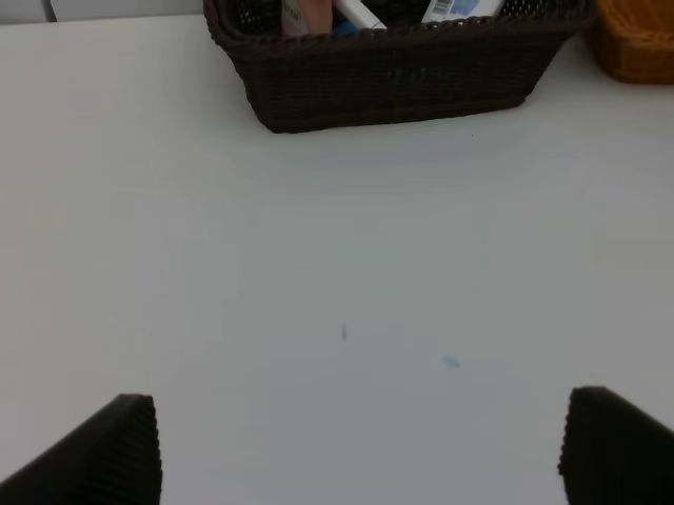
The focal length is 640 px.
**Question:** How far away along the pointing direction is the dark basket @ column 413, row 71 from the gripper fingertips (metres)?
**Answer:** 0.375 m

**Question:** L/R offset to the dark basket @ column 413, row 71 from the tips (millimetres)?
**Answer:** 50 mm right

